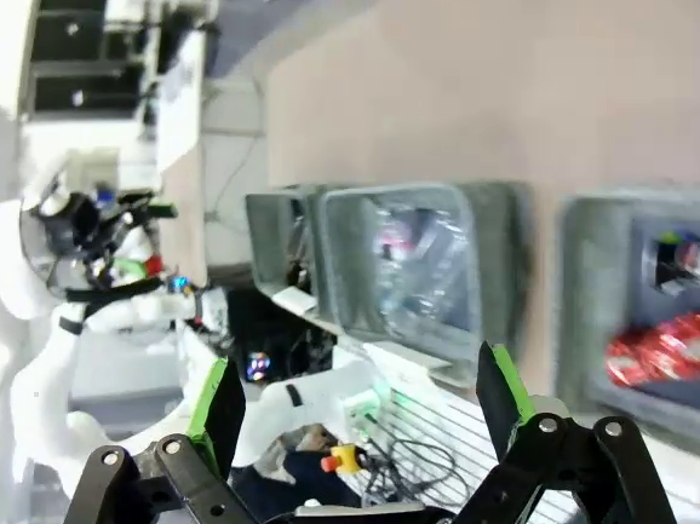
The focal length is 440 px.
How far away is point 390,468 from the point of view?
937mm

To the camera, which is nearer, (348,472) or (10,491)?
(348,472)

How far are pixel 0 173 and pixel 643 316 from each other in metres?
5.258

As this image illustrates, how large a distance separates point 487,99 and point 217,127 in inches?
105.24

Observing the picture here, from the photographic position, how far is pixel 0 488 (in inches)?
96.40

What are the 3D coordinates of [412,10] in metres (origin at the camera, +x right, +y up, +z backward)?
(0.094, 0.377, -0.584)

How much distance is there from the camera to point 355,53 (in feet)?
2.359

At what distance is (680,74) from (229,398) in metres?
0.423

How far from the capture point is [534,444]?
94mm

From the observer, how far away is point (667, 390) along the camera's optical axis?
12.81 inches

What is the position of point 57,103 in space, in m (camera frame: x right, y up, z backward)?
(-3.658, 1.987, -4.424)

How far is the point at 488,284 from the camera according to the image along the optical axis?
1.412ft

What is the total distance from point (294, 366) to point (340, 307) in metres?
2.048

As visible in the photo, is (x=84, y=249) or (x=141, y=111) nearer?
(x=84, y=249)

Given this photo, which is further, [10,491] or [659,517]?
[10,491]

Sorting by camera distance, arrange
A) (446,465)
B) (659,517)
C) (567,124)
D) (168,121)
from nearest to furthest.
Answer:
(659,517) < (567,124) < (446,465) < (168,121)

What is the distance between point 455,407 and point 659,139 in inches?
23.92

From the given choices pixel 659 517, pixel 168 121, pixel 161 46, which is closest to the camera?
pixel 659 517

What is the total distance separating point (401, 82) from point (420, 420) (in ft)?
2.140

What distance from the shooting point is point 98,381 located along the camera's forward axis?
470.0cm

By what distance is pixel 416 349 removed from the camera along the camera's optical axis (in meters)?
0.601

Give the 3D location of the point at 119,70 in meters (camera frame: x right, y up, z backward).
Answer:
(-2.920, 2.428, -4.705)

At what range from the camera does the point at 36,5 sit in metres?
3.712
